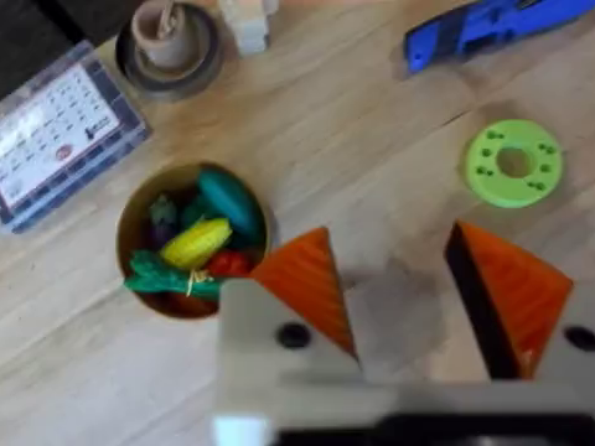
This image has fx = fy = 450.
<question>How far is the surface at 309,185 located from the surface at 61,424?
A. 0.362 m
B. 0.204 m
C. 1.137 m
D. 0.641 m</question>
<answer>A</answer>
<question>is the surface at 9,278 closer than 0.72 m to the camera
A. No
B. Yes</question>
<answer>B</answer>
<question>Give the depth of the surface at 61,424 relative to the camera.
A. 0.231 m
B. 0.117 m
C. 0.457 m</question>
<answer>C</answer>
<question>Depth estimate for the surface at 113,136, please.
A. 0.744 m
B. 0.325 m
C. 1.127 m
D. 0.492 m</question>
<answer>D</answer>
